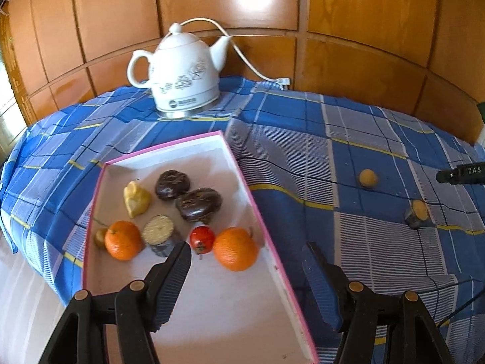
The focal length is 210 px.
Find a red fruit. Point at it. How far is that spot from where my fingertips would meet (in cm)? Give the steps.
Where the fingertips would meet: at (245, 243), depth ≈ 13.1 cm
Red fruit: at (202, 237), depth ≈ 18.1 cm
Ahead = object depth − fingertip depth = 18.1 − 13.1 = 5.0 cm
Right of the fingertips ≈ -3.9 cm
Down from the fingertips ≈ 0.9 cm
Straight-line distance = √(ahead² + right² + down²) = √(5.0² + (-3.9)² + 0.9²) = 6.4 cm
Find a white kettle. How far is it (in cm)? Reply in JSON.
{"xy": [180, 74], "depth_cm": 32.6}
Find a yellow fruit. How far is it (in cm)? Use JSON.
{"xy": [137, 198], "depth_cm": 21.2}
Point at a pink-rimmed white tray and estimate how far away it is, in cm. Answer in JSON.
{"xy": [244, 188], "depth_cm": 21.5}
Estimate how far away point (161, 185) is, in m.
0.225
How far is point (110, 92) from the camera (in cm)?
58.6
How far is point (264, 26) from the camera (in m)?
0.388
